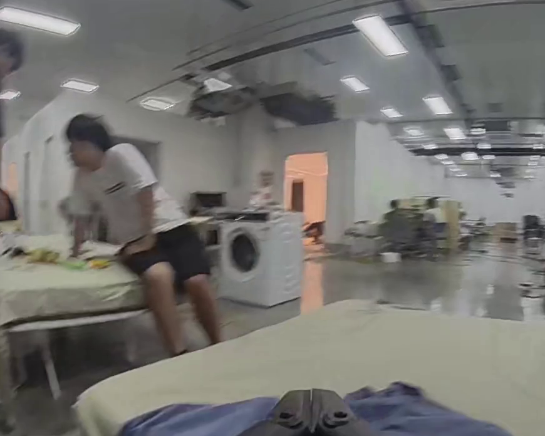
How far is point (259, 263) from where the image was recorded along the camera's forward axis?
9.997 feet

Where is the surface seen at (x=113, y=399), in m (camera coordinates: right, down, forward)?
(-0.310, 0.334, 0.576)

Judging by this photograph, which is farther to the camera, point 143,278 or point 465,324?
point 143,278

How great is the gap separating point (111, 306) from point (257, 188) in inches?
261.20

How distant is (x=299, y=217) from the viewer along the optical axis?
3.42 meters

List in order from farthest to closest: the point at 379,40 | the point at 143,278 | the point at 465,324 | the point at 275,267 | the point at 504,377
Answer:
the point at 379,40 → the point at 275,267 → the point at 143,278 → the point at 465,324 → the point at 504,377

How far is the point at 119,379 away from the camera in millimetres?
670

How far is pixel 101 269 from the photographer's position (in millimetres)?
1580

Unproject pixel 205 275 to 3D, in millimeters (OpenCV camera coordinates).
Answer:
(-315, 265, 1623)

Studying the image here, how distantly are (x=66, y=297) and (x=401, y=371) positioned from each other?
1.17m

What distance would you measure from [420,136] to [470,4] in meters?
4.63

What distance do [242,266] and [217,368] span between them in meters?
2.44

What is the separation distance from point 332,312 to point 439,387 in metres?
0.69

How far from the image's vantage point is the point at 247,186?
7.95 metres

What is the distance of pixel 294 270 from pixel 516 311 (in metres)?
2.32

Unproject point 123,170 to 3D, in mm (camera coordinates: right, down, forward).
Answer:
(-727, -237, 1638)

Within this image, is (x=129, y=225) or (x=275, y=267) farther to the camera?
(x=275, y=267)

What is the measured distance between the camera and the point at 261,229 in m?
3.03

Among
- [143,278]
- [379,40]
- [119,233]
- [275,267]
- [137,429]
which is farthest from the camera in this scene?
[379,40]

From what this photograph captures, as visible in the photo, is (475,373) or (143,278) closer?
(475,373)

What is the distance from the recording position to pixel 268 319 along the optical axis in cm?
273.8

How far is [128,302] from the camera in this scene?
4.717 feet

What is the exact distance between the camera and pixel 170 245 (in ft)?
5.41
